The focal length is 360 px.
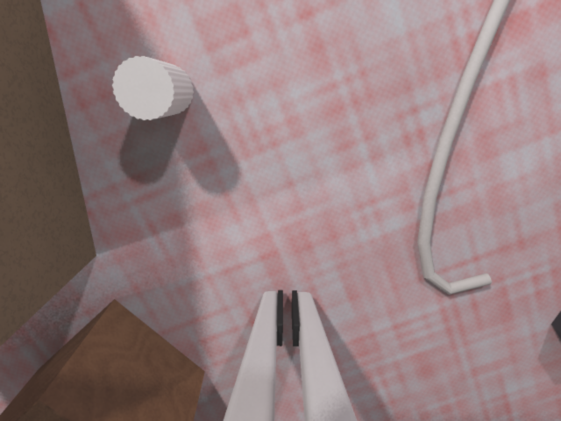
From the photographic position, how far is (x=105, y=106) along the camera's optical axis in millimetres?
123

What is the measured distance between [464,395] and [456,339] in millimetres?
33

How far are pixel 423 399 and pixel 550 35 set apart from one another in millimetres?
158

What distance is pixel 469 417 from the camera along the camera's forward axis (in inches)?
6.81

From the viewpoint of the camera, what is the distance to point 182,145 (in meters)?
0.128

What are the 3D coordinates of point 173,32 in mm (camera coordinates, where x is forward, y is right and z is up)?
(116, -35, 58)

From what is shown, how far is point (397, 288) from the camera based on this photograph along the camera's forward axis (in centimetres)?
14.9

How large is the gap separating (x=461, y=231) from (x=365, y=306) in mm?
49

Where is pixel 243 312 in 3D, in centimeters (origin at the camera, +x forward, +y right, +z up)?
(15.1, -1.6, -4.3)

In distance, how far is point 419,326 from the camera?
6.12 inches

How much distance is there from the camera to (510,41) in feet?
0.395

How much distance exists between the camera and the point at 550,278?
150 mm

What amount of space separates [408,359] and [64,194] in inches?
6.10

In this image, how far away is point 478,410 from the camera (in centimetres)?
17.2
